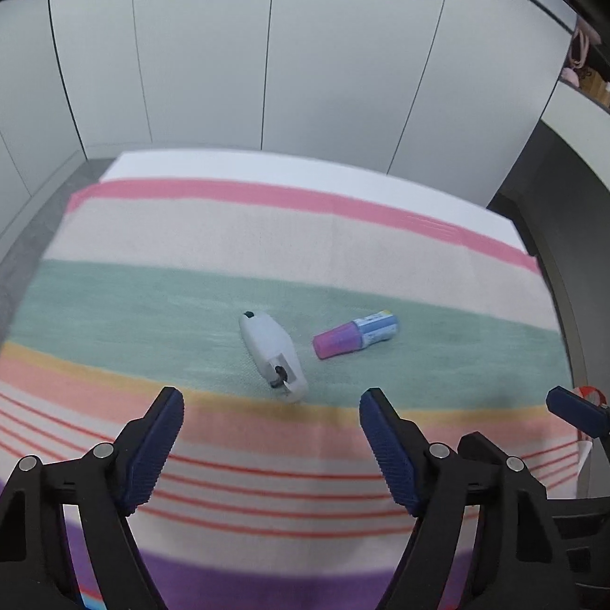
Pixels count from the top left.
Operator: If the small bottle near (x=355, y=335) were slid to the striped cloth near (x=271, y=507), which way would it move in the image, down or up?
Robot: down
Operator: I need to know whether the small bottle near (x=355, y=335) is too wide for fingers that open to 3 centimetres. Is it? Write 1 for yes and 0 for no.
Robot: 0
